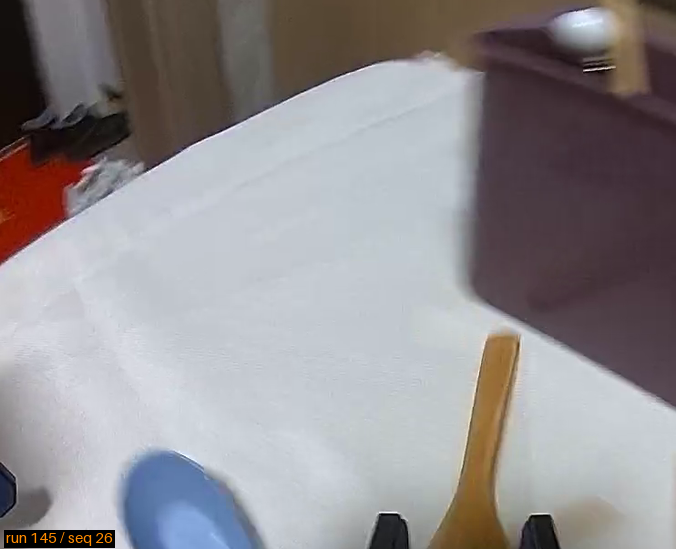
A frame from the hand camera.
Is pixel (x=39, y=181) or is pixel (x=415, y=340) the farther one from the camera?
pixel (x=39, y=181)

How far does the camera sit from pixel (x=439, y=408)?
approx. 188 millimeters

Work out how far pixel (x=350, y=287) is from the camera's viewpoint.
approx. 237 millimeters

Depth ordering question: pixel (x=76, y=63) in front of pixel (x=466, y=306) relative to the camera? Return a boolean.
false

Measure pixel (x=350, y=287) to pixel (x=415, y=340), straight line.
approx. 41 millimeters

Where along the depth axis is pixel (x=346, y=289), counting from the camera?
approx. 237 millimeters

